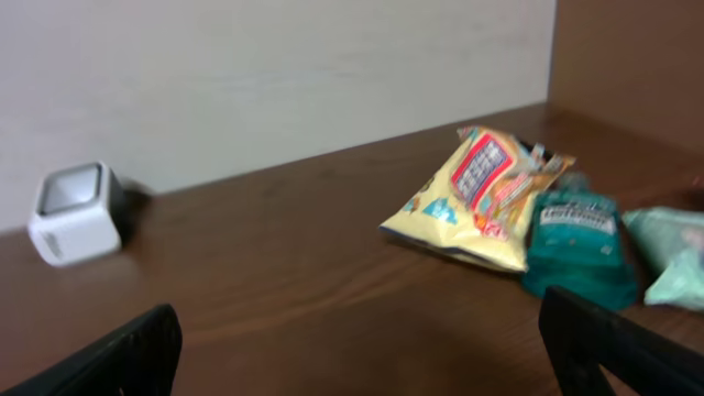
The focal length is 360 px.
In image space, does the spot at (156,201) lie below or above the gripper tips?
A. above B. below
A. above
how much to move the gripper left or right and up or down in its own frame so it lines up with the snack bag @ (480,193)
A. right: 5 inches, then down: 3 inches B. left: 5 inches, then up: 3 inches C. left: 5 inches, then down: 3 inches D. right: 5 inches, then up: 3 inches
A. right: 5 inches, then down: 3 inches
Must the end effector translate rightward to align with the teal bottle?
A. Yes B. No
A. Yes
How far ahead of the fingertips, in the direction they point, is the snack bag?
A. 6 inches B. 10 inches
B. 10 inches
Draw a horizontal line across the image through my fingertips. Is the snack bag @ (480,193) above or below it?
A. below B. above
B. above
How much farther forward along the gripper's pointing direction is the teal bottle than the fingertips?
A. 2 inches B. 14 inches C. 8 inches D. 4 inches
C. 8 inches
